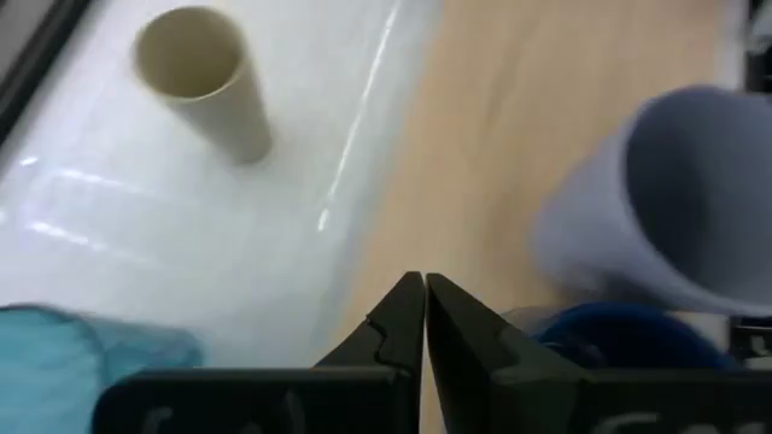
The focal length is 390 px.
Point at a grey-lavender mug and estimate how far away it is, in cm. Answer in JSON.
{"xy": [653, 227], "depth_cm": 22.3}
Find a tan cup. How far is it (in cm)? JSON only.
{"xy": [191, 56], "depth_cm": 29.9}
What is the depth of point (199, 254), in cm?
36.7
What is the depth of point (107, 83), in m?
0.406
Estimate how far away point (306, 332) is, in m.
0.357
